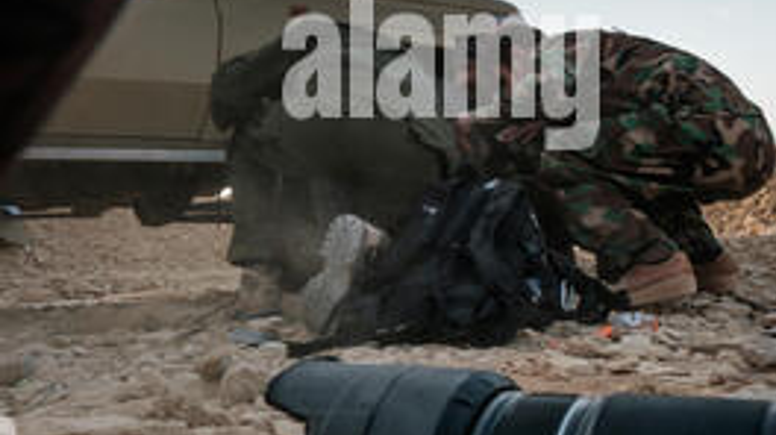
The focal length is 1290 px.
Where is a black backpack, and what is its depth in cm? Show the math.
Pixel: (465, 274)
Edge pixels: (292, 345), (568, 254)
Apparent size = √((568 - 292)² + (345 - 254)²) = 291 px
Physical size ≈ 60.4 cm
Depth = focal length × physical size / apparent size = 1290 × 60.4 / 291 = 267.8 cm
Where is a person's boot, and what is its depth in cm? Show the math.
Pixel: (336, 268)
Edge pixels: (307, 324), (360, 218)
Apparent size = √((360 - 307)² + (324 - 218)²) = 119 px
Physical size ≈ 25.0 cm
Depth = focal length × physical size / apparent size = 1290 × 25.0 / 119 = 271.0 cm
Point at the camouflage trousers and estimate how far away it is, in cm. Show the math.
Pixel: (659, 180)
Edge pixels: (568, 221), (768, 130)
Apparent size = √((768 - 568)² + (221 - 130)²) = 220 px
Physical size ≈ 53.9 cm
Depth = focal length × physical size / apparent size = 1290 × 53.9 / 220 = 316.1 cm
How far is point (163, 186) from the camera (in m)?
3.673
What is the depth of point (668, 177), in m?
3.219
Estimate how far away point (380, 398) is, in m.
1.297
